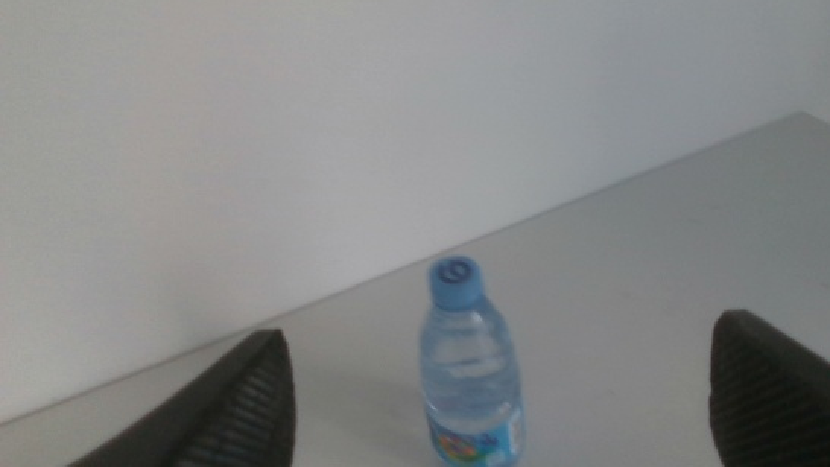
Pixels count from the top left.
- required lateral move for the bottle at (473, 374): Left
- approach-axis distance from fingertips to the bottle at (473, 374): 9.2 in
